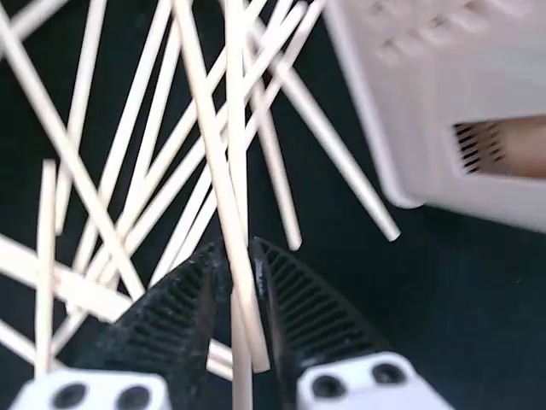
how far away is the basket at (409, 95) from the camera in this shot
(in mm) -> 163 mm
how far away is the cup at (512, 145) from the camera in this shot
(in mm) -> 134 mm
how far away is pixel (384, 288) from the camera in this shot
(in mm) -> 215 mm
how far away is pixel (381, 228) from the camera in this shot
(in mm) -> 210 mm
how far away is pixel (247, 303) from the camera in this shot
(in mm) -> 128 mm
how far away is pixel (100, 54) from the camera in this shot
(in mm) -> 163 mm
